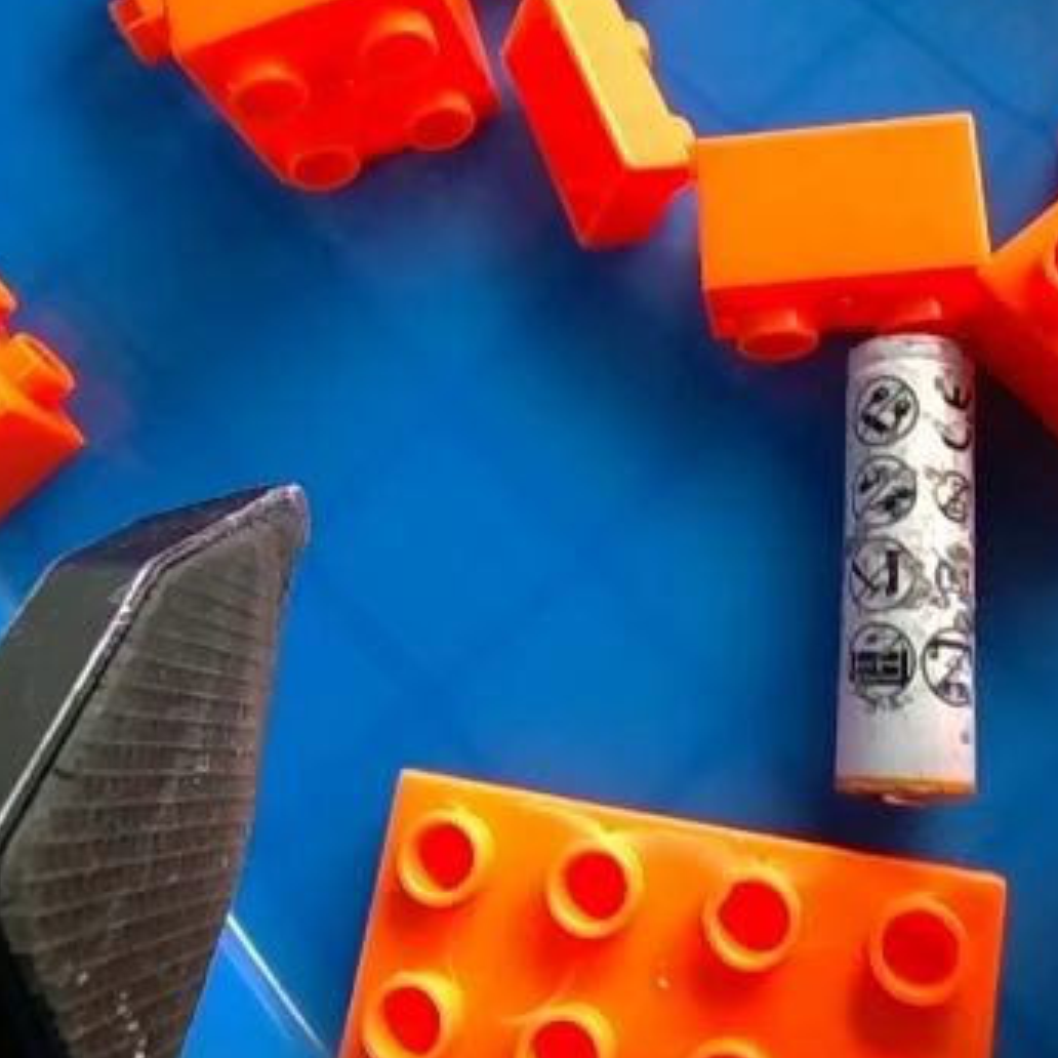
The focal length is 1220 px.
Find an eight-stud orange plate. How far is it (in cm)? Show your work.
Position in the image: (675, 964)
Edge pixels: (364, 937), (990, 1050)
Span in the image = sqrt((990 - 364)^2 + (1050 - 937)^2) = 636 px
Actual span ≈ 6.0 cm
Distance from the camera = focal length * actual span / span in the image = 1220 * 6.0 / 636 = 11.5 cm
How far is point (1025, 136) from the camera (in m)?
0.15
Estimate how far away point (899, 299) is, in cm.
13.2
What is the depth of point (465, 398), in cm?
14.8
